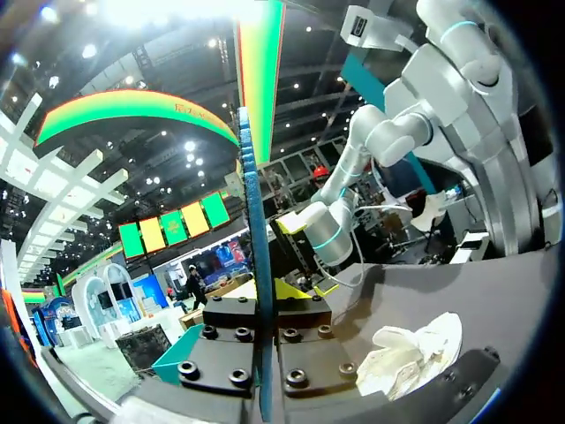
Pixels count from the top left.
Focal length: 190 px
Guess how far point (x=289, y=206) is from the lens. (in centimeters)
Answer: 261.3
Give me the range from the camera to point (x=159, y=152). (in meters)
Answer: 4.643
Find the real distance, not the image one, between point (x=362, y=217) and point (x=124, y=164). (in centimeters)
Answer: 627.0
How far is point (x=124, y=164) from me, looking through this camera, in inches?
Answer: 162.4
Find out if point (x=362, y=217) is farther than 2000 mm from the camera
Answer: yes
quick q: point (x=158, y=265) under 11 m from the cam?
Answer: yes
